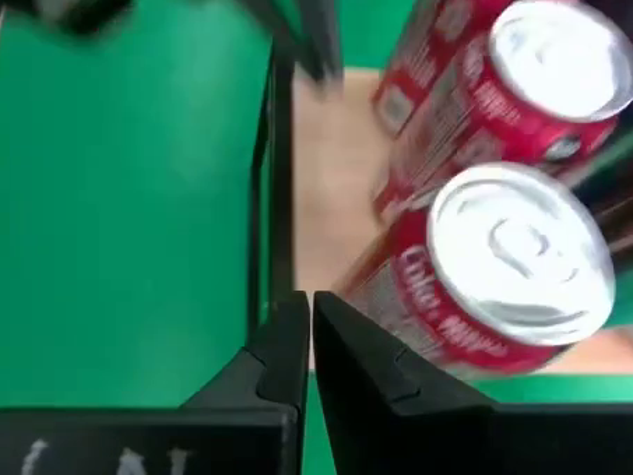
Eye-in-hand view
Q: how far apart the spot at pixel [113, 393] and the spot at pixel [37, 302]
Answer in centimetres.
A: 9.7
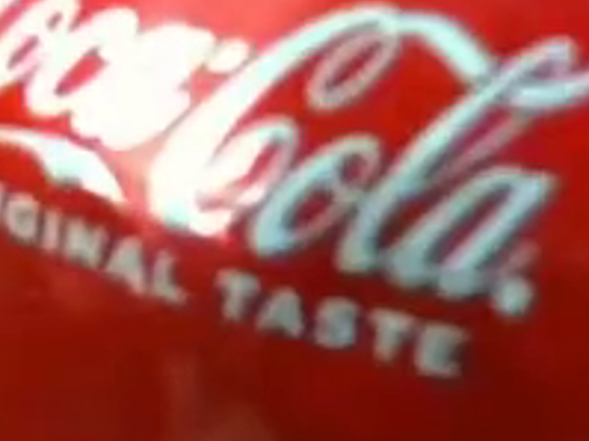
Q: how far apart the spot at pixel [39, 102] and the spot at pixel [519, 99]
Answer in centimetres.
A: 2.7
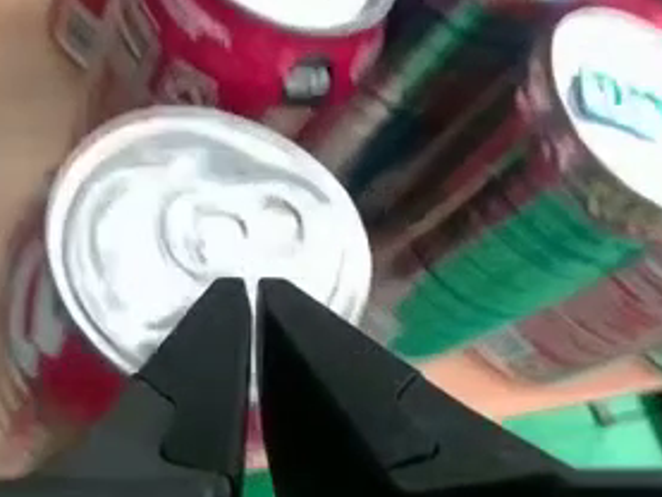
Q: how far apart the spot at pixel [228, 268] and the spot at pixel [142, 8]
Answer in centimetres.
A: 7.9
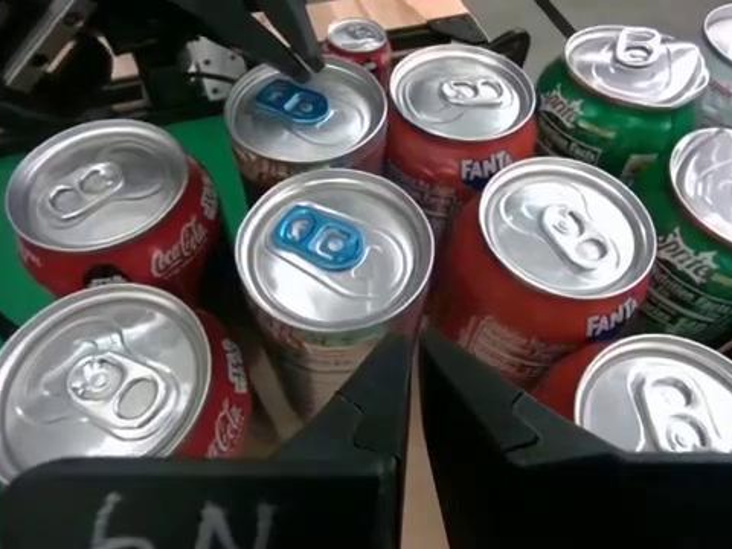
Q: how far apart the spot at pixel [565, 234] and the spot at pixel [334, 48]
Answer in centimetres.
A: 34.9
